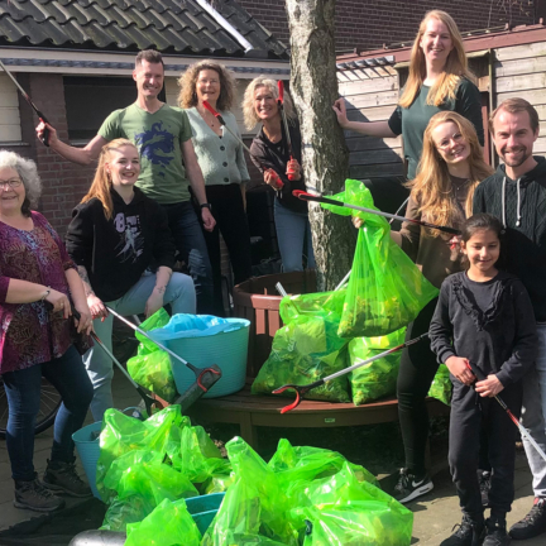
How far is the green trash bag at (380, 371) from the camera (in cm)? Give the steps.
Edges: (406, 327), (354, 403)
Physical span: about 46.0 cm
Span in the image = sqrt((406 - 354)^2 + (403 - 327)^2) = 92 px
Focal length: about 890 px
Depth = focal length * physical span / span in the image = 890 * 46.0 / 92 = 445.0 cm
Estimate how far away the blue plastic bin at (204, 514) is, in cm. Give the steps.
Edges: (201, 495), (201, 536)
Physical span: about 17.0 cm
Span in the image = 536 - 495 = 41 px
Depth = focal length * physical span / span in the image = 890 * 17.0 / 41 = 369.0 cm
